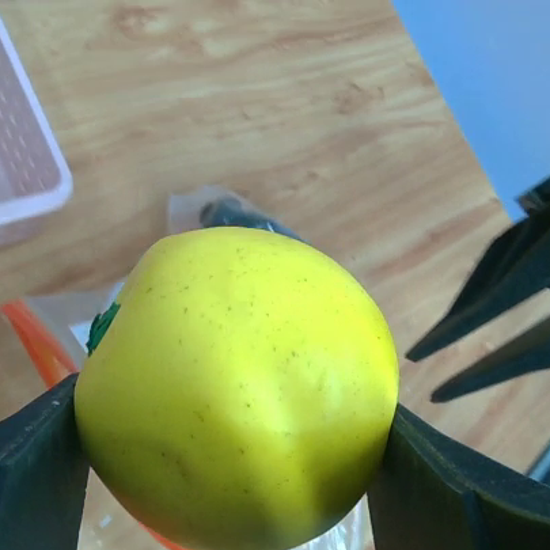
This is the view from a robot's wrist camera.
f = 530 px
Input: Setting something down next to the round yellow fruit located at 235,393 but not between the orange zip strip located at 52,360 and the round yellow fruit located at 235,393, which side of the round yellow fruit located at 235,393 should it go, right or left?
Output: right
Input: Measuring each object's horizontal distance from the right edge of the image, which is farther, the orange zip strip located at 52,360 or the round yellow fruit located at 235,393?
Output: the orange zip strip
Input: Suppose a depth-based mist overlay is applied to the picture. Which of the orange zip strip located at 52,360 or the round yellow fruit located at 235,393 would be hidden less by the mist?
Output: the round yellow fruit
